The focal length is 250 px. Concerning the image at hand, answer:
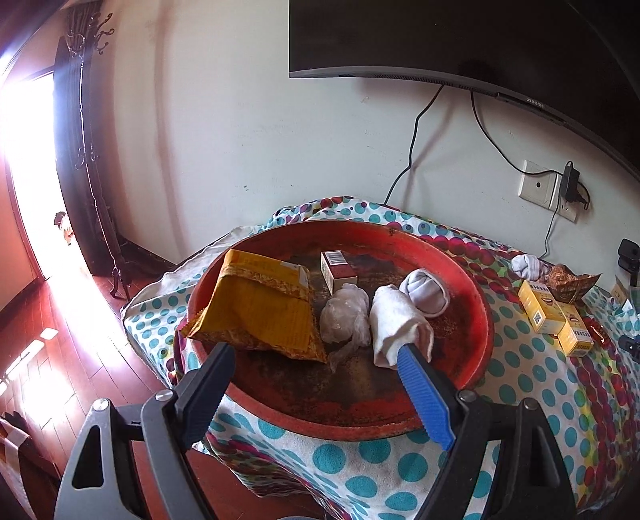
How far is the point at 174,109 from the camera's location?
0.69 m

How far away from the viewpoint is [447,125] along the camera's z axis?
381 mm

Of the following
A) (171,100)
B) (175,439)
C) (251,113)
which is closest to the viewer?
(175,439)

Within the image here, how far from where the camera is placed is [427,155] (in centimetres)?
43.9

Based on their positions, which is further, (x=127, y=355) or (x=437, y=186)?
(x=127, y=355)

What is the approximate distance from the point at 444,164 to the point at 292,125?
38.1 centimetres

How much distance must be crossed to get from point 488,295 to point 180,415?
0.37 m

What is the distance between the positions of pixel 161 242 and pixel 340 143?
1.20 meters

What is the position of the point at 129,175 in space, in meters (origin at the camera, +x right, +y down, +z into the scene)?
(-1.152, -0.626, 1.099)

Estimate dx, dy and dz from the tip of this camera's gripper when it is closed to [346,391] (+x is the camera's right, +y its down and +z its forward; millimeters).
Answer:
(26, 62, 59)

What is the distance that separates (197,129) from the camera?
2.255 ft

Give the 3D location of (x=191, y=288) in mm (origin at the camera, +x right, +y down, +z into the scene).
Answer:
(-281, 27, 506)

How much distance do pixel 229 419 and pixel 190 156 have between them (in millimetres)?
919

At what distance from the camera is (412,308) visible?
0.624 ft

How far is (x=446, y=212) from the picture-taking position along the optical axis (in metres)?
0.48

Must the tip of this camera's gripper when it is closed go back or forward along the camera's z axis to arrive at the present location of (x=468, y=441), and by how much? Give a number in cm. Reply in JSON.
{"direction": "back", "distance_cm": 8.3}

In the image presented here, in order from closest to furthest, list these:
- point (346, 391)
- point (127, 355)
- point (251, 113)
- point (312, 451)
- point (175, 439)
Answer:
point (175, 439) < point (312, 451) < point (346, 391) < point (251, 113) < point (127, 355)

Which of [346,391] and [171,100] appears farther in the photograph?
[171,100]

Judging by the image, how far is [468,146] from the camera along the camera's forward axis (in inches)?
15.04

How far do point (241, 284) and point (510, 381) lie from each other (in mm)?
283

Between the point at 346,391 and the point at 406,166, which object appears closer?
the point at 346,391

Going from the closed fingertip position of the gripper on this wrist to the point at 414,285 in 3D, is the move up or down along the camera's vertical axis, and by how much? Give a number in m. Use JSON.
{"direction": "up", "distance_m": 0.026}

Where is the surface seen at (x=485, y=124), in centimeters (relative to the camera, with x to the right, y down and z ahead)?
(34.3, -30.8, 33.5)

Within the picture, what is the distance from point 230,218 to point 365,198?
19.83 inches

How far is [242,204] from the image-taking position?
766mm

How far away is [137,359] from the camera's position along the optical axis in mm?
832

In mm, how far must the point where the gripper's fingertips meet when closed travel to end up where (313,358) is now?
81
